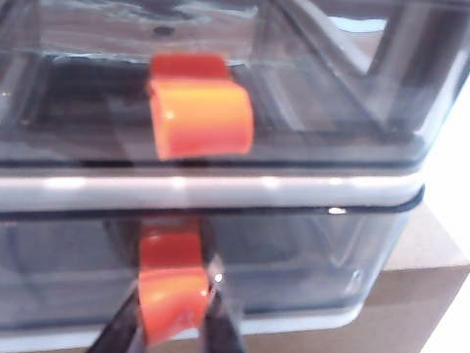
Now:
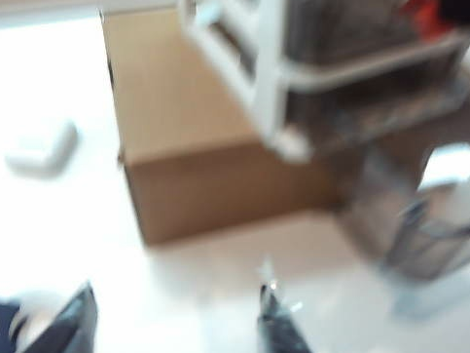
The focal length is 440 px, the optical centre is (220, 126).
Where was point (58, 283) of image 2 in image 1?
out of view
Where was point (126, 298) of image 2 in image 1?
out of view
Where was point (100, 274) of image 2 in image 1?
out of view
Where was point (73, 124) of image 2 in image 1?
out of view
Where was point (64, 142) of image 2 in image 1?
out of view
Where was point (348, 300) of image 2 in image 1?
out of view
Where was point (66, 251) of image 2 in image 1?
out of view
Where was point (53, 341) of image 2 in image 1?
on the gripper
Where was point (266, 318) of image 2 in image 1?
on the gripper
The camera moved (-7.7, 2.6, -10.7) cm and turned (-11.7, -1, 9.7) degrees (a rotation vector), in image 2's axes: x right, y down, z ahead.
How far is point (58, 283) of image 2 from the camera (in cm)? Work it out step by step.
Match in image 1: out of view, so can't triangulate
Depth by eye ≈ 27.6 cm
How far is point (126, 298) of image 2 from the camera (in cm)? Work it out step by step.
Match in image 1: out of view, so can't triangulate
Depth by eye ≈ 26.9 cm
